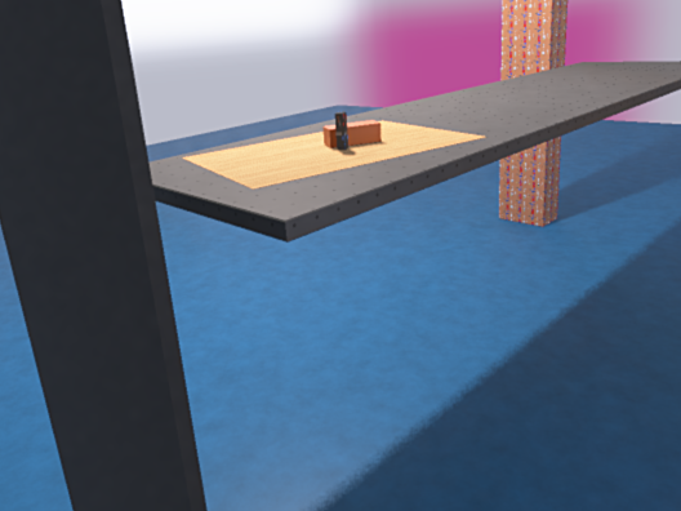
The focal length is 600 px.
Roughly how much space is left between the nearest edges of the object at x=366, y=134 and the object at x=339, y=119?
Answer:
1cm
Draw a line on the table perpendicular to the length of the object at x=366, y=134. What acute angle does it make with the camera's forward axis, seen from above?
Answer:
19 deg
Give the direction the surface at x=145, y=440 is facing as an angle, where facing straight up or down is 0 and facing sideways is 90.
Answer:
90 deg
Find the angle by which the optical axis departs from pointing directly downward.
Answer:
68 deg
